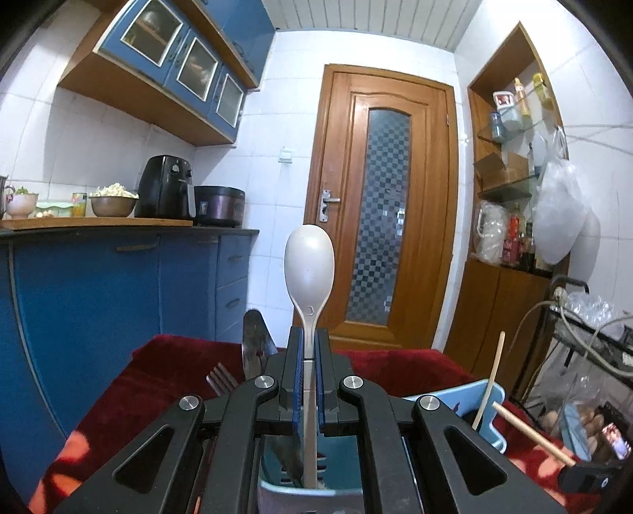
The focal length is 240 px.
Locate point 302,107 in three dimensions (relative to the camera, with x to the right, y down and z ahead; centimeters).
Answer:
(-5.6, -99.0, 124.5)

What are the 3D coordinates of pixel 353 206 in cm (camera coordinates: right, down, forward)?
(22.9, -35.2, 129.6)

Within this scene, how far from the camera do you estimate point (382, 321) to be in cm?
136.7

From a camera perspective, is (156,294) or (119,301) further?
(156,294)

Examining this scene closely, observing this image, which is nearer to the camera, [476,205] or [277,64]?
[476,205]

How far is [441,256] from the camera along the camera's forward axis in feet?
4.103

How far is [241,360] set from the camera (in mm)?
356

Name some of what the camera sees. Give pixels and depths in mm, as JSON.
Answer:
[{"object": "fork", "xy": [222, 380], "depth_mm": 108}, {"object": "metal blade-like utensil", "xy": [255, 340], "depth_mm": 124}, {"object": "white spoon", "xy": [309, 261], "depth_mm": 129}]

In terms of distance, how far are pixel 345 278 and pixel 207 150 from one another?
1189mm

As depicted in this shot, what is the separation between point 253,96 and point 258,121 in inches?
8.41

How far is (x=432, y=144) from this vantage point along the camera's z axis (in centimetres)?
116.9

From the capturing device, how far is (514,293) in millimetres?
673

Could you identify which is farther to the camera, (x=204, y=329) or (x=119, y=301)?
(x=204, y=329)

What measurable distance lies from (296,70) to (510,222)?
1522 millimetres

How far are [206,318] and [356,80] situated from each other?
62.70 inches

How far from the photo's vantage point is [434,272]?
1.268 m

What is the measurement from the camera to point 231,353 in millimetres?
370

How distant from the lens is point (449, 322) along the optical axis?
49.06 inches
